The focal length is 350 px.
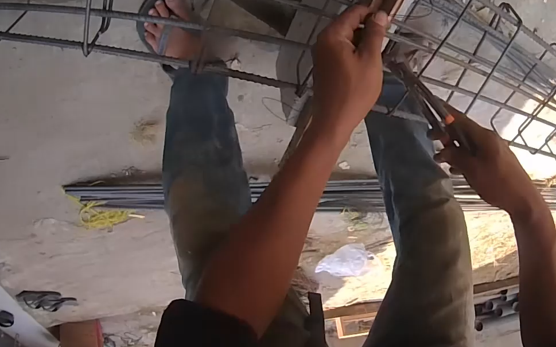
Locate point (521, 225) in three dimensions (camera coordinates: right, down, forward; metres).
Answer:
(0.268, 0.062, 0.324)

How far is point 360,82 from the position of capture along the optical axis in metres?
0.316

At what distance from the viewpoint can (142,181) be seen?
3.262 feet

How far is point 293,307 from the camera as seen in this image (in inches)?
17.23

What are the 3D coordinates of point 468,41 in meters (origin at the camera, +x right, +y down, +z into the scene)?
(0.469, -0.335, 0.752)

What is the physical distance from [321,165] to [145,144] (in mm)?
676

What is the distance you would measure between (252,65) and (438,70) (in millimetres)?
496

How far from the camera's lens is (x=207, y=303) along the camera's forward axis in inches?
13.52

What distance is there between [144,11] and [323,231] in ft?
3.624

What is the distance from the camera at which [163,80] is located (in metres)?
0.751

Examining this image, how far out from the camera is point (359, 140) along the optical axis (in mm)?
1048

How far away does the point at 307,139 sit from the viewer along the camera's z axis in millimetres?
339

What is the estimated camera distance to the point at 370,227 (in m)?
1.506

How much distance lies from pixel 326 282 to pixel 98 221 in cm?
128.2

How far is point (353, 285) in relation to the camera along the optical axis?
6.633ft

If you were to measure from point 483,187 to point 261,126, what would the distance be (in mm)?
687

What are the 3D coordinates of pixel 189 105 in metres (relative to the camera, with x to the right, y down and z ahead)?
(-0.146, -0.108, 0.553)

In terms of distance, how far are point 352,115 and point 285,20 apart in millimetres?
433
